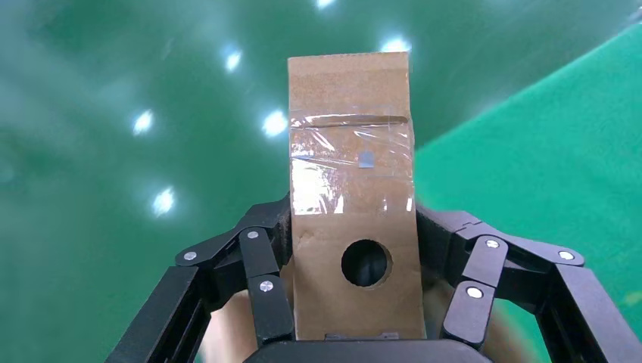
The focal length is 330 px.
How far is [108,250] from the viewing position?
65.5cm

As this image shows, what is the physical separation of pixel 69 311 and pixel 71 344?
0.198 feet

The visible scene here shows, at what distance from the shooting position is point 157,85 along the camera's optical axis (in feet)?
2.43

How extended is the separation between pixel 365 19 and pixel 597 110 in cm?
47.2

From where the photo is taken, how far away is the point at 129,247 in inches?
25.61

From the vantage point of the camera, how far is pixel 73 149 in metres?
0.71

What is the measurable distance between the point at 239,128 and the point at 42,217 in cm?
45.6

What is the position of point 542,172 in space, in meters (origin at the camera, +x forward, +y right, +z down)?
(0.551, 0.372, -0.022)

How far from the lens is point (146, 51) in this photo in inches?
29.91

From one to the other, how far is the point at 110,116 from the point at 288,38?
429 mm

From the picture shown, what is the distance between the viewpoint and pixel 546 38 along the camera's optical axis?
626 millimetres

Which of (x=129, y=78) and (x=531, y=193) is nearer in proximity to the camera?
(x=531, y=193)

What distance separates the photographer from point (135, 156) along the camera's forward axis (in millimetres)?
699

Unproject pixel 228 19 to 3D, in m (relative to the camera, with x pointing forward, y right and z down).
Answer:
(0.746, -0.213, -0.379)

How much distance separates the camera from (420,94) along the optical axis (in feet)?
2.14

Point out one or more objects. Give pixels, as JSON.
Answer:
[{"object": "box", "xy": [350, 151]}]
